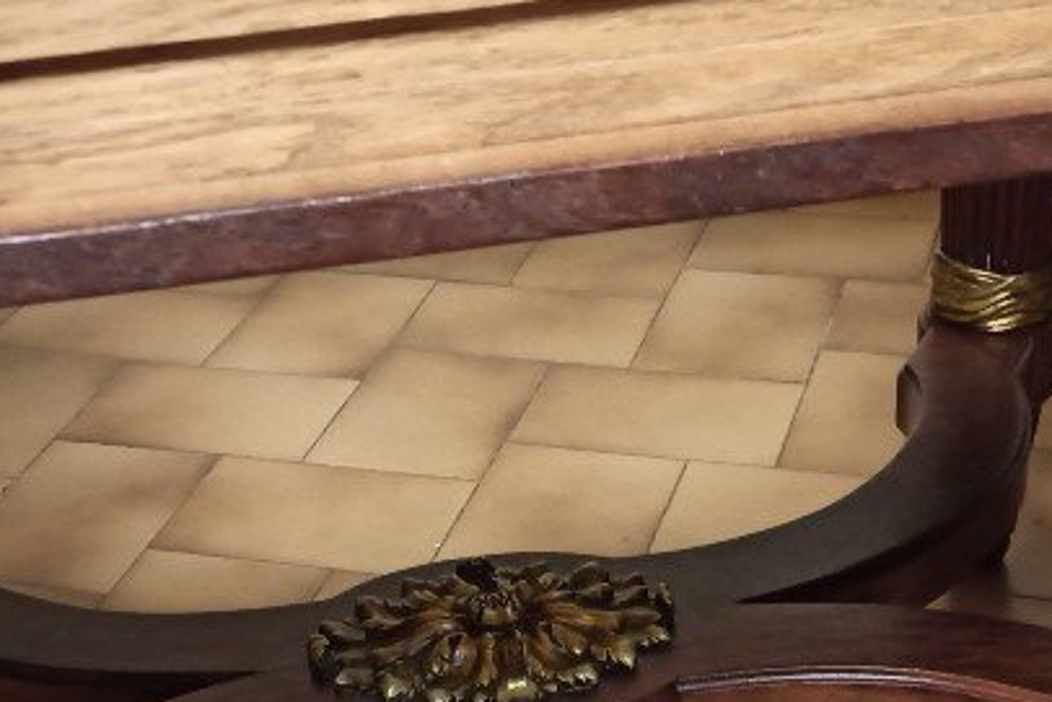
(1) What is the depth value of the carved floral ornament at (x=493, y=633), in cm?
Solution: 171.3
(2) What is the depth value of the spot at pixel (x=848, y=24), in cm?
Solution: 117.0
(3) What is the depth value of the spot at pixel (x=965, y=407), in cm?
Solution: 203.0
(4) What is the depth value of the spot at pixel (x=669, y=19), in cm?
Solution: 116.2
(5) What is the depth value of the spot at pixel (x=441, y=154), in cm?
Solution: 115.9
